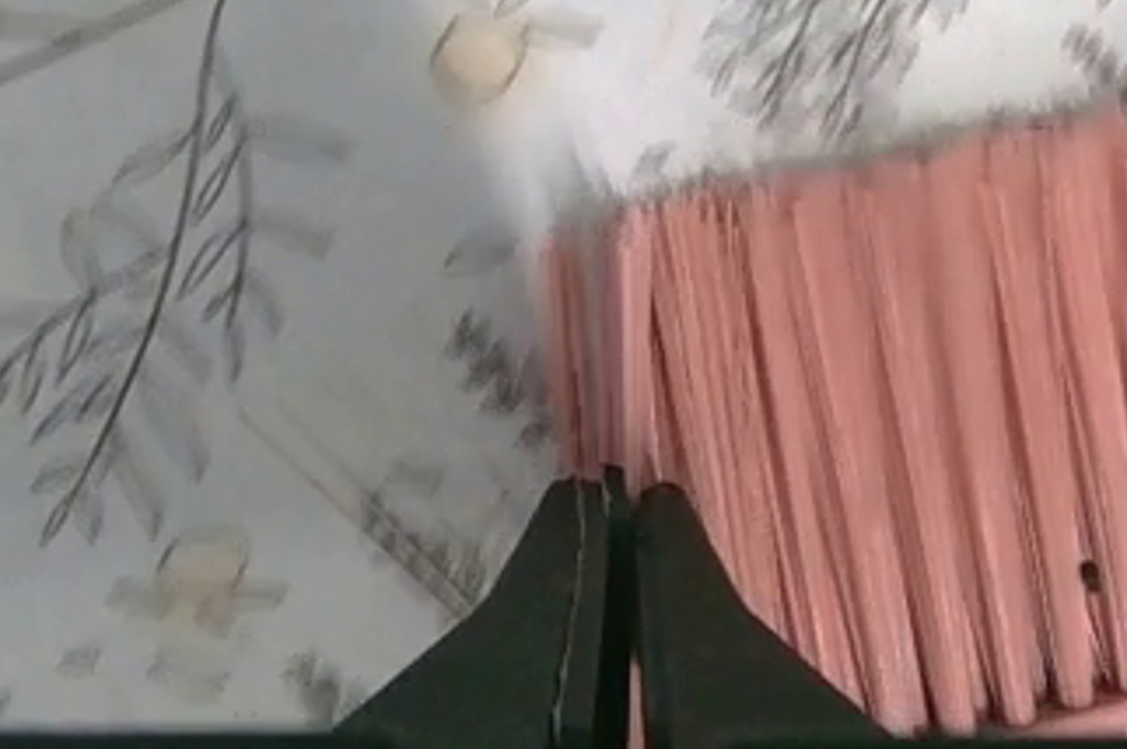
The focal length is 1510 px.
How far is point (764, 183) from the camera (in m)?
0.154
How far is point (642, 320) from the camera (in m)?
0.150
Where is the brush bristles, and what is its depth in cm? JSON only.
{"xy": [1118, 418], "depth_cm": 15.8}
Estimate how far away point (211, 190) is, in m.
0.142
